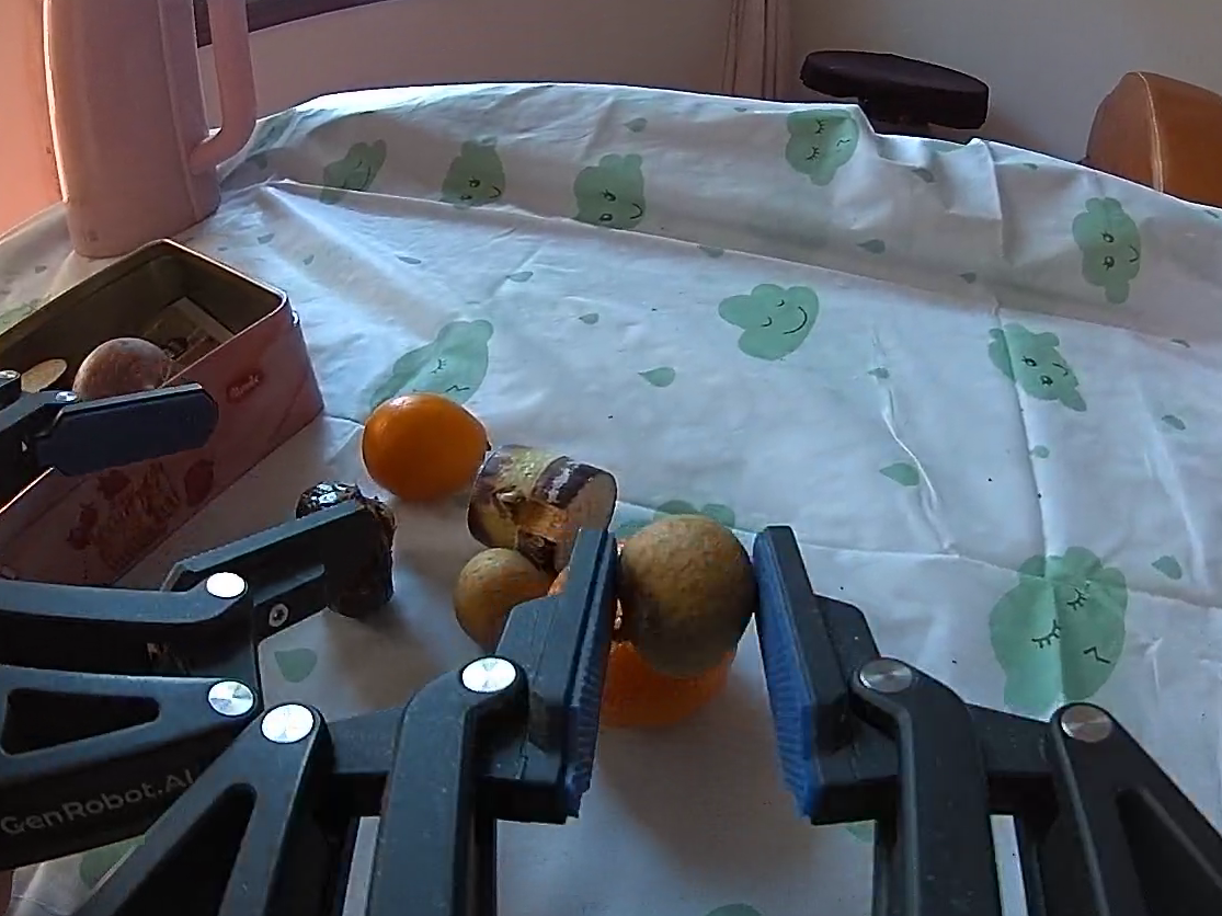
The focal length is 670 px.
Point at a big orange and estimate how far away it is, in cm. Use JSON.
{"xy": [424, 446], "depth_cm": 19.5}
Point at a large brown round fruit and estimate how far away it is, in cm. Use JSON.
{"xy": [685, 588], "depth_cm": 10.8}
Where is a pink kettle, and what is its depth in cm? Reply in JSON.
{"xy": [137, 153], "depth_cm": 33.7}
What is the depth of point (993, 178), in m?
0.342
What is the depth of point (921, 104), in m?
1.754
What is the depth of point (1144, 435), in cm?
23.8
